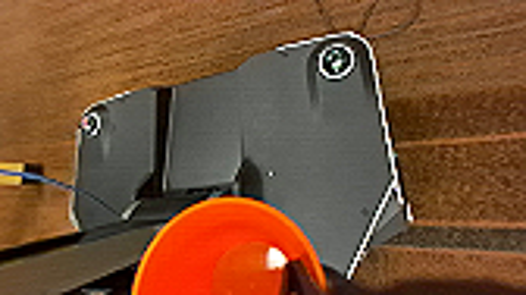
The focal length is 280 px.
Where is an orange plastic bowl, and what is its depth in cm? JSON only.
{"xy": [220, 252], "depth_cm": 17.0}
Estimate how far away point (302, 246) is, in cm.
12.4
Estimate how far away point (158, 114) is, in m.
0.588
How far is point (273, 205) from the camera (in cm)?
43.8
